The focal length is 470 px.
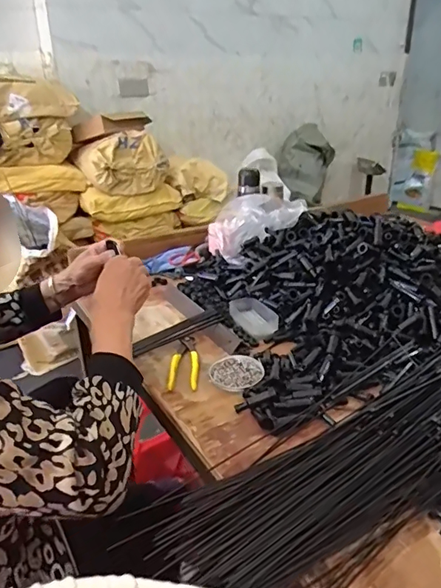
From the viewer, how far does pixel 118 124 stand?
2.147 m

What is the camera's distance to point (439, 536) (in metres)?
0.512

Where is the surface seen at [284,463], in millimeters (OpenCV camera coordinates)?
(79, 210, 582)

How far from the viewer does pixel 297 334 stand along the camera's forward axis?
2.940 feet

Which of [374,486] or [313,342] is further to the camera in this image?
[313,342]

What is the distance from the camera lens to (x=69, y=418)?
0.518 metres

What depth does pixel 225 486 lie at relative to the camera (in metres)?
0.567

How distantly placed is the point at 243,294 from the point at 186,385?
320 millimetres

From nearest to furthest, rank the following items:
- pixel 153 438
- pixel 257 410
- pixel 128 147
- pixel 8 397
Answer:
pixel 8 397 < pixel 257 410 < pixel 153 438 < pixel 128 147

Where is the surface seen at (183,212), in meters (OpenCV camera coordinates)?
(-0.184, -0.402, 2.316)

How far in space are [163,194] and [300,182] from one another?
0.981 m

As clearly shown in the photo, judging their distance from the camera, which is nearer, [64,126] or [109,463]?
[109,463]

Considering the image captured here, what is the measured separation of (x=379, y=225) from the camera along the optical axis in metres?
0.989

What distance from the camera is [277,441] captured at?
648 mm

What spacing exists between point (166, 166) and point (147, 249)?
108.7 centimetres

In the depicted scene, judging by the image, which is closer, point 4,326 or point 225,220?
point 4,326

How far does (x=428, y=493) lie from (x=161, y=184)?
1942 mm

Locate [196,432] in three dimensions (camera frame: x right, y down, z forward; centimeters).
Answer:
(-3.5, 20.0, 67.8)

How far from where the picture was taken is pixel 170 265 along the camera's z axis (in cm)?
120.4

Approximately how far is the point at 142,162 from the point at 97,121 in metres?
0.275

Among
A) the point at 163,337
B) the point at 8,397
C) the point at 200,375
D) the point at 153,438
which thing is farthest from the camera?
the point at 153,438

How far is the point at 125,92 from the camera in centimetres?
259.2

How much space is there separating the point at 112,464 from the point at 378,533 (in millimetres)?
295
